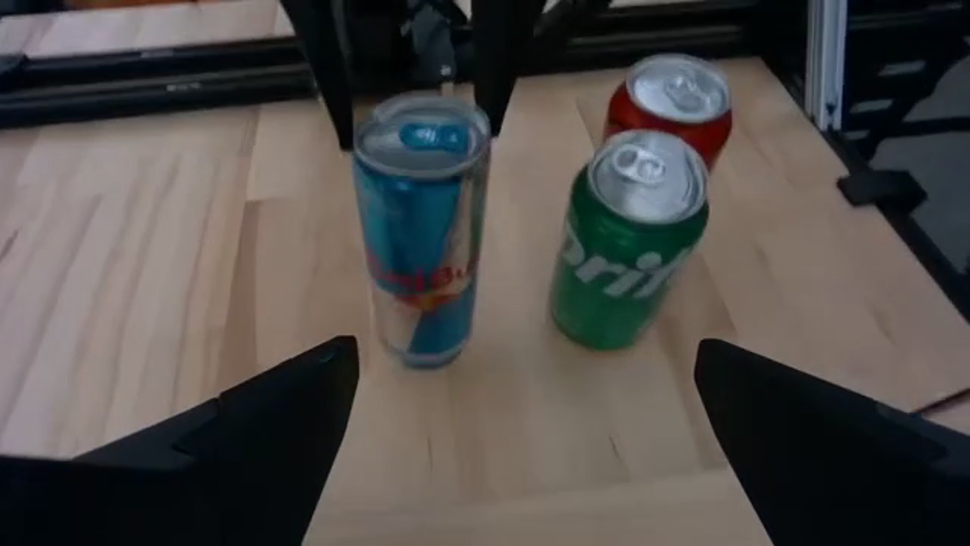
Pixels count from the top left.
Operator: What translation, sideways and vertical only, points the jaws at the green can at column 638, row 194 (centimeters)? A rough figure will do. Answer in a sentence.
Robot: Shift 5 cm to the right and 2 cm up.
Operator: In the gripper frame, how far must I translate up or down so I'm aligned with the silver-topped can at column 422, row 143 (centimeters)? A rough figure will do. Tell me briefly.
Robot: About 4 cm up.
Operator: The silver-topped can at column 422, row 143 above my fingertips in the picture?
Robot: Yes.
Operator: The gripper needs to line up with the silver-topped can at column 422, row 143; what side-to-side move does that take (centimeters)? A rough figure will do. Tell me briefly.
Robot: 3 cm to the left.
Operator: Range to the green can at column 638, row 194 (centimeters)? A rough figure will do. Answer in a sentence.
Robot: The depth is 21 cm.
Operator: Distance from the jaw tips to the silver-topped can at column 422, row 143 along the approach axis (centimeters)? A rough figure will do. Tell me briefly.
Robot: 9 cm or so.
